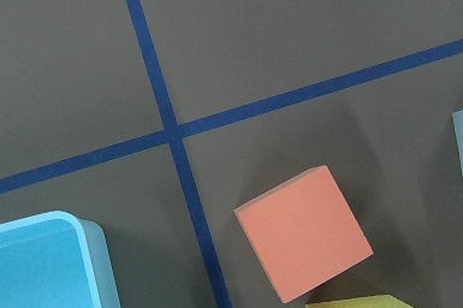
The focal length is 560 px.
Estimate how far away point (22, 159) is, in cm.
39.3
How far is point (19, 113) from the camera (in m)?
0.40
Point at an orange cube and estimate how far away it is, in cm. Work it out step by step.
Pixel: (306, 235)
Endpoints: (279, 186), (327, 278)
Size in pixels = √((327 − 279)² + (278 − 186)²) = 104 px
True size ≈ 6.1 cm
Distance from the camera = focal length × true size / size in pixels = 560 × 6.1 / 104 = 32.8 cm
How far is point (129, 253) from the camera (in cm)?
38.8
